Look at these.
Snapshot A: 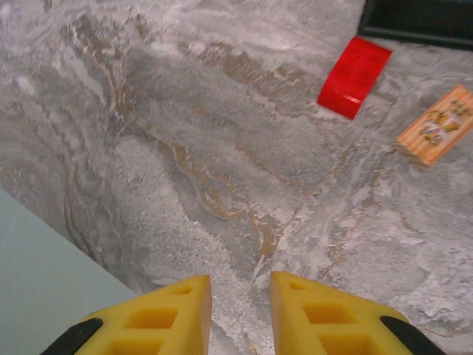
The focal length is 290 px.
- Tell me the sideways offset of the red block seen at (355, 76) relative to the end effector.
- 8.7cm to the right
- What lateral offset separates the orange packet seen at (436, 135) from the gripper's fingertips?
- 13.7cm to the right
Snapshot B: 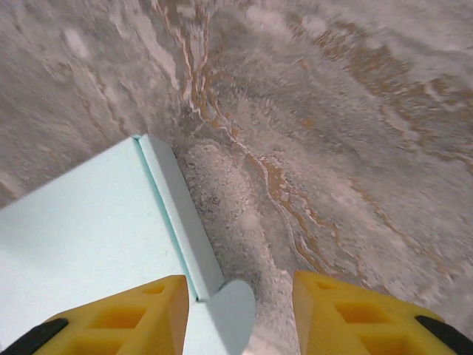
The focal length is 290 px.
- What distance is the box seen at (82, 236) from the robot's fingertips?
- about 12.4cm
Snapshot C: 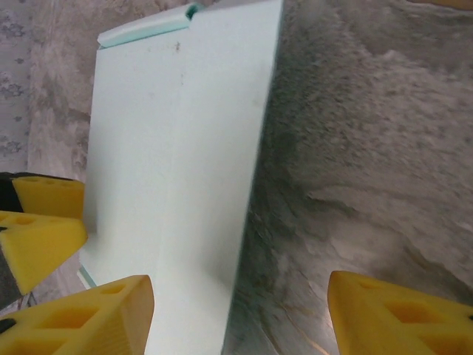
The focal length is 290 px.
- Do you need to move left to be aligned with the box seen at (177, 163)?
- yes
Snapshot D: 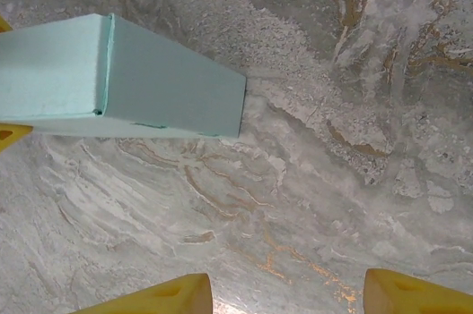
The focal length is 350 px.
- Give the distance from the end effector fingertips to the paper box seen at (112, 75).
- about 10.5cm
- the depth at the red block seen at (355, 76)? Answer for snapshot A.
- about 21.2cm
